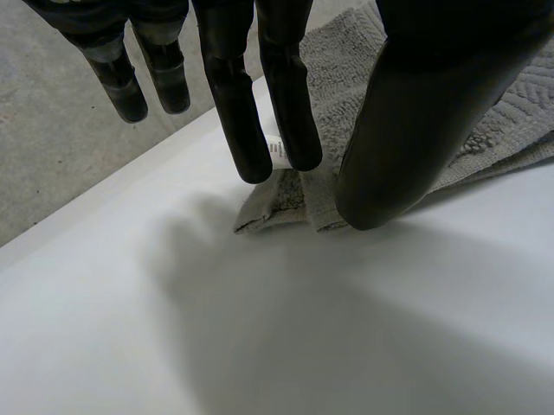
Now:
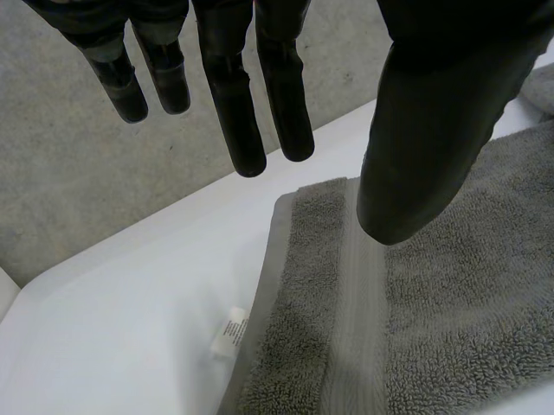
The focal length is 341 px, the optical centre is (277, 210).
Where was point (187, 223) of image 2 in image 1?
[10, 270]
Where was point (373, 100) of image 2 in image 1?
hidden
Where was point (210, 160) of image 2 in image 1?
[66, 163]
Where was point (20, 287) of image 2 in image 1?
out of view
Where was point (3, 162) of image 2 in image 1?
out of view
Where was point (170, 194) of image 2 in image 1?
[5, 225]
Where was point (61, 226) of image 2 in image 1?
out of view
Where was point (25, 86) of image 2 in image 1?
out of view
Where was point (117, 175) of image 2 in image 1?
out of view
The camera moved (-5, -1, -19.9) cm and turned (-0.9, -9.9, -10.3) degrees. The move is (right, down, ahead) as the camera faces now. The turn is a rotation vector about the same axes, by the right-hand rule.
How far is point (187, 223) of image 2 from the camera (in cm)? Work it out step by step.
Same point in image 1: (10, 270)
Lens distortion: small
Corrected for the turn = (10, 270) rotated by (0.9, 9.9, 10.3) degrees = (90, 220)
Shift in x = 90 - 187 = -97 px
Pixels from centre = 90 - 277 = -187 px
Depth = (focal length * move right - pixels from centre * move ahead) / shift = (341 * (-5) - (-187) * (-19.9)) / (-97) = (-1705 - 3721.3) / (-97) = -5426.3 / (-97) = 55.9 cm
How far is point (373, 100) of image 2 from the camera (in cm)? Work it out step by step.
Same point in image 1: hidden, so can't triangulate
Depth by eye: about 80.8 cm
